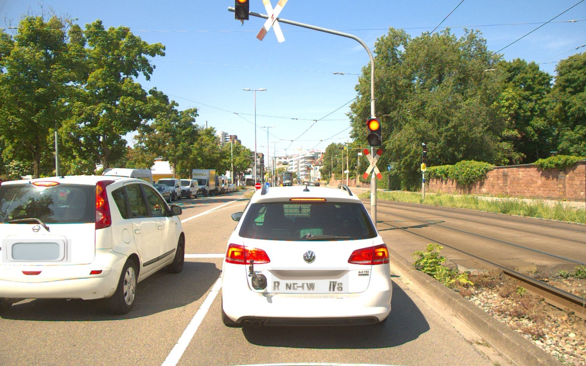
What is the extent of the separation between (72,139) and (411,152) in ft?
106

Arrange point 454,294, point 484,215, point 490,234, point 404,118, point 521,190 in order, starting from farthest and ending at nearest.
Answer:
1. point 404,118
2. point 521,190
3. point 484,215
4. point 490,234
5. point 454,294

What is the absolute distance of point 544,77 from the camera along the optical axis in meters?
78.4

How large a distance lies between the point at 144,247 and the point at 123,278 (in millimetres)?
794

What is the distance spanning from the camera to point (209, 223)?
1807 cm

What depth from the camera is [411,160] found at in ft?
171

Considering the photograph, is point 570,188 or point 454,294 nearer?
point 454,294

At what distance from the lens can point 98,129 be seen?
3273 cm

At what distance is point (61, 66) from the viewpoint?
2485cm

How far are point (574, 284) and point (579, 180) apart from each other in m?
20.1

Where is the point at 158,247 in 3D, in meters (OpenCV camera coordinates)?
(-1.90, 0.88, 6.71)

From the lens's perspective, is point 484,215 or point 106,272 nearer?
point 106,272

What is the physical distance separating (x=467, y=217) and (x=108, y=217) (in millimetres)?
15242

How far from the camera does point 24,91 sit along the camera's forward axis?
81.4ft

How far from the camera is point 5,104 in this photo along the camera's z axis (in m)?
22.3

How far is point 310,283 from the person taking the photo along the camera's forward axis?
457 centimetres

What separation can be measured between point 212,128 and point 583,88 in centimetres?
5889

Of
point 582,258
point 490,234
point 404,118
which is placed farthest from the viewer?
point 404,118

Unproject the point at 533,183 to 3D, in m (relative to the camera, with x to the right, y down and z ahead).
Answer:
(14.10, 0.17, 29.54)

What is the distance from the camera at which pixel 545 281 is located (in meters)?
7.55

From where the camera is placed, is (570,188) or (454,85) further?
(454,85)

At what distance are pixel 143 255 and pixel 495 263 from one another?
5629 mm

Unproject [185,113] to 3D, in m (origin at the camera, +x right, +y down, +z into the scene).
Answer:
(-12.58, -7.07, 55.34)
